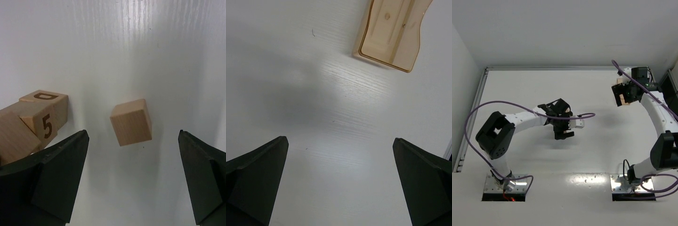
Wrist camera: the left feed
I want to know the distance between the gripper fingertips and the single plain wooden cube at (x=131, y=121).
=> 0.012 meters
